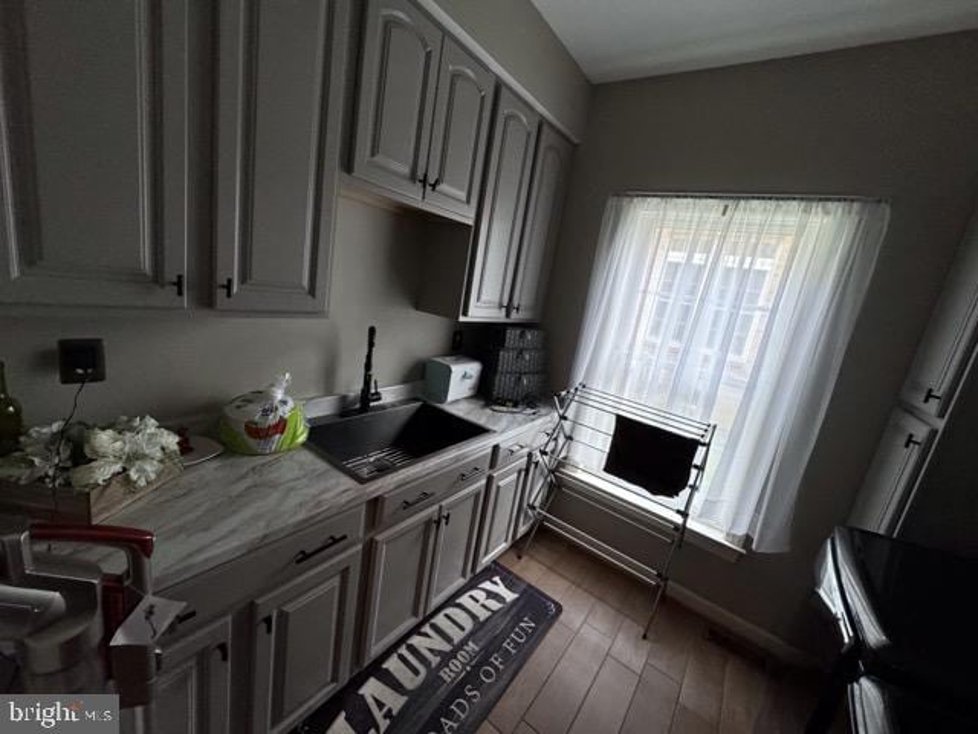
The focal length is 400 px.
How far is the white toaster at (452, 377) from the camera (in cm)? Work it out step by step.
Edges: (423, 379), (479, 379)
Physical size ≈ 28.8 cm
Size in pixels = 479 - 423 = 56 px
Depth = focal length · physical size / size in pixels = 400 · 28.8 / 56 = 205.7 cm
